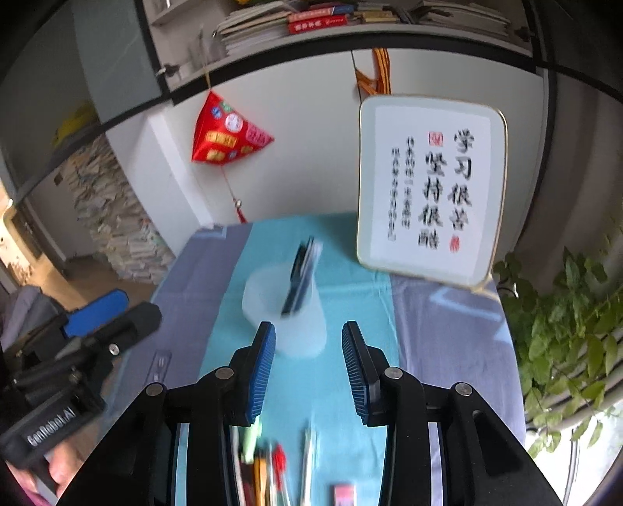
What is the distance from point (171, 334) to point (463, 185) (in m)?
0.458

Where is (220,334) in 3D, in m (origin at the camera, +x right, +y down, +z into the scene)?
(-0.125, 0.095, 0.310)

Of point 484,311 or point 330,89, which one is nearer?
point 484,311

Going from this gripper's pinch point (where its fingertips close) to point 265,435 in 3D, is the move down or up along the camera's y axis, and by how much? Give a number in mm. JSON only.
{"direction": "down", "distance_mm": 143}

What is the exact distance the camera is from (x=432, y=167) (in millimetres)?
243

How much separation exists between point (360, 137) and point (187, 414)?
1.043ft

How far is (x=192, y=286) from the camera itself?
0.390 meters

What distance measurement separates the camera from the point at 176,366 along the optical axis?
282 mm

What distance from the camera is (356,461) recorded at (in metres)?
0.171

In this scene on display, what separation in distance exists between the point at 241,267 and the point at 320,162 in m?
0.349

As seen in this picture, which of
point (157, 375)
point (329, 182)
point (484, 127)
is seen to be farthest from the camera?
point (329, 182)

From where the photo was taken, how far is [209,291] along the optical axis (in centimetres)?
37.3

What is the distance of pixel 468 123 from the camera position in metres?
0.198

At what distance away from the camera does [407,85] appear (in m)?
0.385

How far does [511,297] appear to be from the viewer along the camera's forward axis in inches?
16.40

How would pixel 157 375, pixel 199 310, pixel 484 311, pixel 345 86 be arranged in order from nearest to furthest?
pixel 484 311 < pixel 157 375 < pixel 199 310 < pixel 345 86

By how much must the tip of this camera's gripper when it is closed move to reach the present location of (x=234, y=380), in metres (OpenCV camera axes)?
(-0.027, 0.002, -0.058)

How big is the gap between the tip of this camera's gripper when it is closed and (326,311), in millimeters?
177

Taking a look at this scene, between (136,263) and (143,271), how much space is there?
0.238 ft

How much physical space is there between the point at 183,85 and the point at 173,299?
56.5cm

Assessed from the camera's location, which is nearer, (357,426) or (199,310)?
(357,426)

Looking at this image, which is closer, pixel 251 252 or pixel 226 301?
pixel 226 301

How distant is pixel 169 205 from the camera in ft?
2.208

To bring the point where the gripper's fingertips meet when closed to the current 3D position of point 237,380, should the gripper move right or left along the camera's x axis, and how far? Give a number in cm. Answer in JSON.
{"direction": "left", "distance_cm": 2.6}

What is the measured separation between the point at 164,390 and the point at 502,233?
902 mm

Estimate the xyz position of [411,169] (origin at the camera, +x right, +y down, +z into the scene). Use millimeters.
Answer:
(124, -118, 257)

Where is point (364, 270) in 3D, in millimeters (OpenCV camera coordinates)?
(78, 6, 336)
